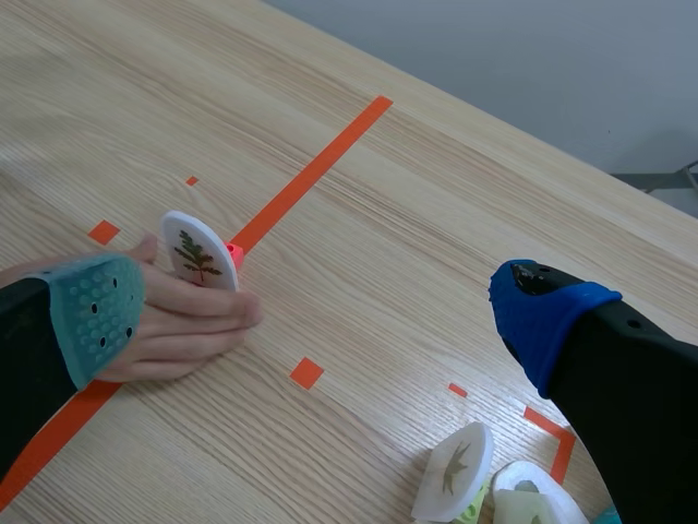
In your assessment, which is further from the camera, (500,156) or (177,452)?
(500,156)

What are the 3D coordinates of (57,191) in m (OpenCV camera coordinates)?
(-0.272, -0.062, 0.384)

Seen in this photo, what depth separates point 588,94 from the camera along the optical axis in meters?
1.18

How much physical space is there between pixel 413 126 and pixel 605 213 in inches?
9.29

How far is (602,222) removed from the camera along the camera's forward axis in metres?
0.46

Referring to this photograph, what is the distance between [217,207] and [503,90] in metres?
1.01

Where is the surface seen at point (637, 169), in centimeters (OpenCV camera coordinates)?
(99.1, -31.7, 148.3)

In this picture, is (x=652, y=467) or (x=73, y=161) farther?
(x=73, y=161)

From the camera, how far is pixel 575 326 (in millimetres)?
85

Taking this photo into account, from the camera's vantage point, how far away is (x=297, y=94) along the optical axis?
0.50 meters

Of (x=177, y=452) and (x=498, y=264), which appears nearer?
(x=177, y=452)

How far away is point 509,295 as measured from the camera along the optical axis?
0.10 metres

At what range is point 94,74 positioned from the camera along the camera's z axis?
467 mm

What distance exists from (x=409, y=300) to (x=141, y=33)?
0.46 metres

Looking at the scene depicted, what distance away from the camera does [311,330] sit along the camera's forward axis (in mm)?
351

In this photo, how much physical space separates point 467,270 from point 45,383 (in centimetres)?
36.2

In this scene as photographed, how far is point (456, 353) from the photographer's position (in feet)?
1.18

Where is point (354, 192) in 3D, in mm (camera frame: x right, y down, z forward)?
(-1, -68, 432)

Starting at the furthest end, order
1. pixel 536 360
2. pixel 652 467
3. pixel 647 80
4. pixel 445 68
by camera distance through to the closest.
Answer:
1. pixel 647 80
2. pixel 445 68
3. pixel 536 360
4. pixel 652 467

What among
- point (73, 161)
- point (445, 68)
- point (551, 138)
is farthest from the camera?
point (551, 138)

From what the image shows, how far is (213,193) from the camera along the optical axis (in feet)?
1.34

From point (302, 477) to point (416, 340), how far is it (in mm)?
138

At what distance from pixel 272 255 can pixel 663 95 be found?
1343 mm
